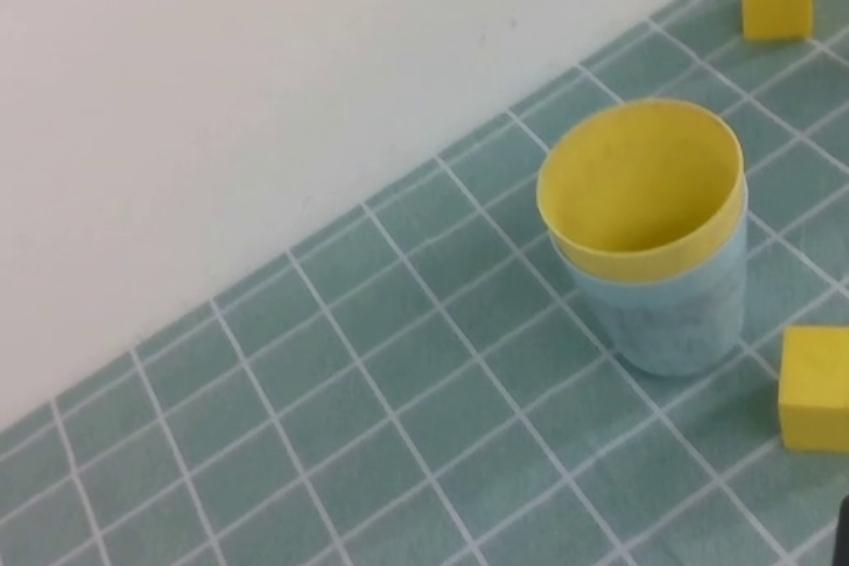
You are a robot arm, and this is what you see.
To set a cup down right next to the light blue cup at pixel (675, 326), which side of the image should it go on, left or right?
right
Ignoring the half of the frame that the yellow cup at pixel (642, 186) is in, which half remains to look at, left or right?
left
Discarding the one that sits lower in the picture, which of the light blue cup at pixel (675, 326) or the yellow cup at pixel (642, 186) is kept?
the yellow cup
